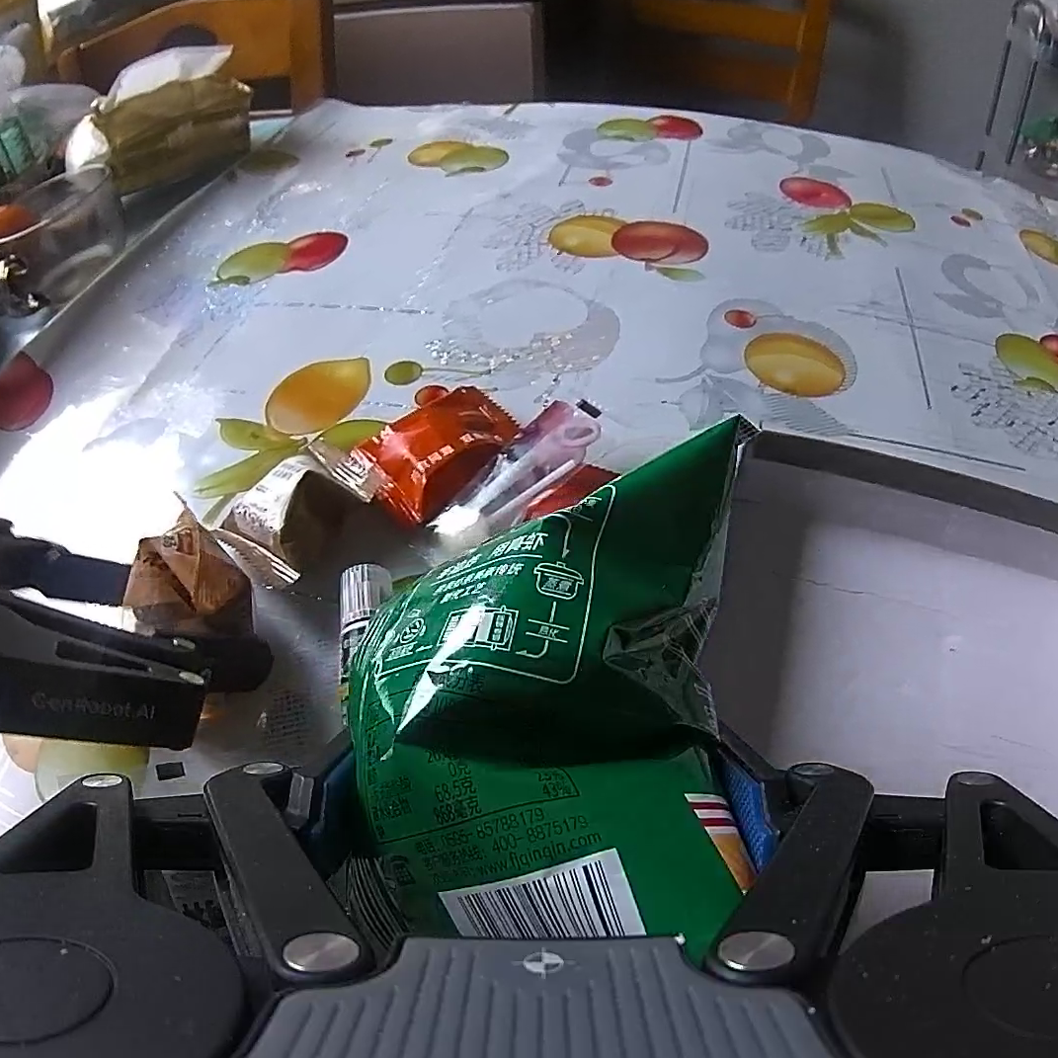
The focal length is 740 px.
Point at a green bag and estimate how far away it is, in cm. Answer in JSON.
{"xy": [534, 729], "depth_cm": 10.2}
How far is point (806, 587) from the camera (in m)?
0.27
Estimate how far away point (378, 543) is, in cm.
29.7
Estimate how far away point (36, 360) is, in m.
0.37
